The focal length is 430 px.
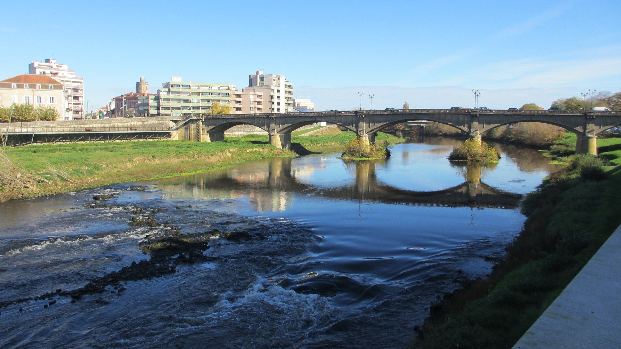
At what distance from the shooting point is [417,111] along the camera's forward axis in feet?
219

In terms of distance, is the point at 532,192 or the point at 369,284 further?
the point at 532,192

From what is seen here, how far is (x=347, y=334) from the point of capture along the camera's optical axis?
504 inches

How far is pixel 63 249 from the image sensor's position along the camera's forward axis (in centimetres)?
2030

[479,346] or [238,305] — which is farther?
[238,305]

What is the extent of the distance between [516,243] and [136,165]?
133 feet

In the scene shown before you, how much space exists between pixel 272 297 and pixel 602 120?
58.0 metres

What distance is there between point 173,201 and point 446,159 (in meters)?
46.0

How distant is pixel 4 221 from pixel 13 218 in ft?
2.91

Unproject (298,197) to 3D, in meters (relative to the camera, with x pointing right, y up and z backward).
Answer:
(-0.99, -1.87, -36.06)

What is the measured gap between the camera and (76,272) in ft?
57.0

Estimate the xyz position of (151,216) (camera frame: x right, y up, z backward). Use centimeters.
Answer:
(-991, -260, -2697)

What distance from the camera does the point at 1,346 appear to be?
1227 centimetres

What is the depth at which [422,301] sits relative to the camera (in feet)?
48.8

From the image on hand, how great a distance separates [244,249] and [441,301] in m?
9.76

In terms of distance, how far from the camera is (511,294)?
11484 mm

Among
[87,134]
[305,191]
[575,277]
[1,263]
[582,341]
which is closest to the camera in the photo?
[582,341]

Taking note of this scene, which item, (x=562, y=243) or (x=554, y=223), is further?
(x=554, y=223)

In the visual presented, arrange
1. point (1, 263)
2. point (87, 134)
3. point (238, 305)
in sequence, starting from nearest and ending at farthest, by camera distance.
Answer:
point (238, 305) → point (1, 263) → point (87, 134)

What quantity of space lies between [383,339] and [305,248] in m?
8.92

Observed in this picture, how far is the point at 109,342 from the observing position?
491 inches

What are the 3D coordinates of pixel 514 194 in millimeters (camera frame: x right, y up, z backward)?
(17250, -1690, -36594)

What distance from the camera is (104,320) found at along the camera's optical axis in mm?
13656
